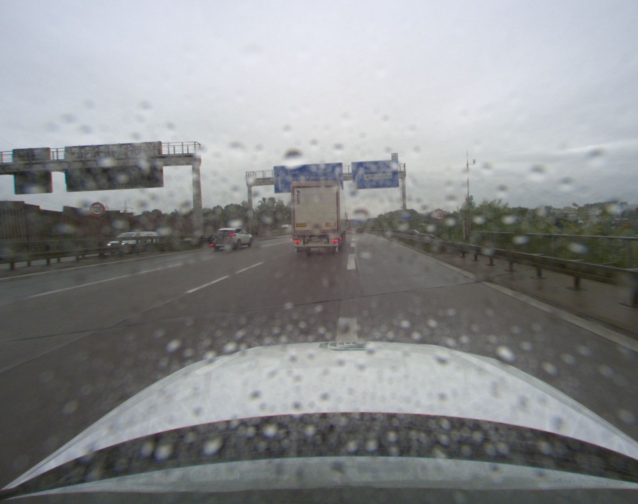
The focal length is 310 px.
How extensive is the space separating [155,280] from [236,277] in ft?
7.94

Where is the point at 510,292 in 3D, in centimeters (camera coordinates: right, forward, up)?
(422, 661, -87)

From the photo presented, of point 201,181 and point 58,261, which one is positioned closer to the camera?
point 58,261

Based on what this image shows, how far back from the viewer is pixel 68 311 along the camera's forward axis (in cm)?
629

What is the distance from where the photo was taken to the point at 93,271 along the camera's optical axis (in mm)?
12233

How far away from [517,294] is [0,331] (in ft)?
29.8

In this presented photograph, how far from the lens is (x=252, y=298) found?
22.4 feet

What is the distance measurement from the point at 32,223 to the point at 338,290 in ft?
136

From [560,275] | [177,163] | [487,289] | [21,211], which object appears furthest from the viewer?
[21,211]

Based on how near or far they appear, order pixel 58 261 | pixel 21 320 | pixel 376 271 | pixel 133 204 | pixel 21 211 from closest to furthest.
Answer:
pixel 21 320, pixel 376 271, pixel 58 261, pixel 133 204, pixel 21 211

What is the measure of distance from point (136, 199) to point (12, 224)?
24.5 metres

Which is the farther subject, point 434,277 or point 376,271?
point 376,271

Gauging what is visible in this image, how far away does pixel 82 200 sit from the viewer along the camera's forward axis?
56.5 feet

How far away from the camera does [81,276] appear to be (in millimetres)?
11060

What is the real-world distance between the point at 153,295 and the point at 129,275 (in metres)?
4.46

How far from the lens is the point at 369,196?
15223 millimetres

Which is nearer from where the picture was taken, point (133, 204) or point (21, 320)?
point (21, 320)

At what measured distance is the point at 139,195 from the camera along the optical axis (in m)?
18.4

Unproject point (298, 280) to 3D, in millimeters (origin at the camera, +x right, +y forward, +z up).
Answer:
(-542, 8900, -767)

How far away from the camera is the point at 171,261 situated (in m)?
15.1

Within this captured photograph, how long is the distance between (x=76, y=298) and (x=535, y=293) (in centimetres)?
1007

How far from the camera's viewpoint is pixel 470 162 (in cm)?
1708

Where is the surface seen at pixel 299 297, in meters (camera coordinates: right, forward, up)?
(-0.38, 6.81, -0.95)
